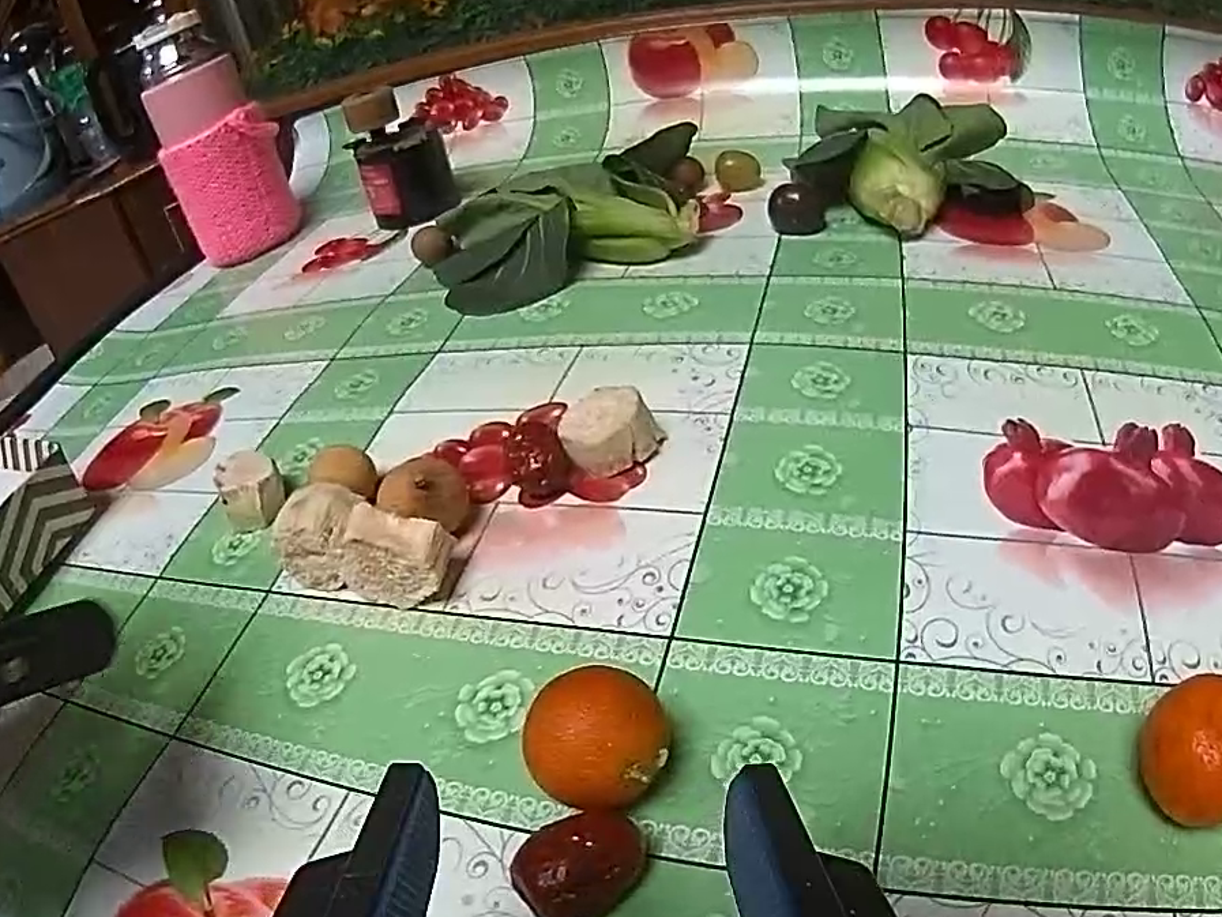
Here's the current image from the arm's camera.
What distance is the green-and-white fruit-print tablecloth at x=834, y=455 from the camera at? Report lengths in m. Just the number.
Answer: 0.252
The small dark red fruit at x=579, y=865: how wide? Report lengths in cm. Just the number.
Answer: 2.8
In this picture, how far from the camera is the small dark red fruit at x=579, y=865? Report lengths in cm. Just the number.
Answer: 16.1
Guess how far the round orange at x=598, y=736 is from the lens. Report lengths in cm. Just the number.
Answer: 17.0
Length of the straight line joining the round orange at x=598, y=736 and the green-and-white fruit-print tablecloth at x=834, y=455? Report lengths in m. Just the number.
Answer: 0.133
